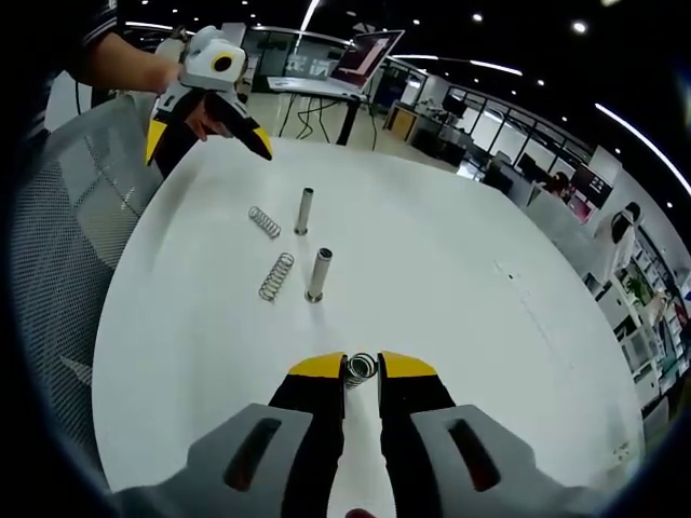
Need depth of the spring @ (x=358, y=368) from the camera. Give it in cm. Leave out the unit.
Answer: 12
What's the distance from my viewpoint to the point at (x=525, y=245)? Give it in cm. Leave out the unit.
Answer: 52
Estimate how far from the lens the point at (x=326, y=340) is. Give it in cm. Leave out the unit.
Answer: 18
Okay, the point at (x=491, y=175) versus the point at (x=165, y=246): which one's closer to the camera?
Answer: point at (x=165, y=246)
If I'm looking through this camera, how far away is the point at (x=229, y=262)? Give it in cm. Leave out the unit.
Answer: 21
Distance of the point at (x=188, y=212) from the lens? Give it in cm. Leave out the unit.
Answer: 24
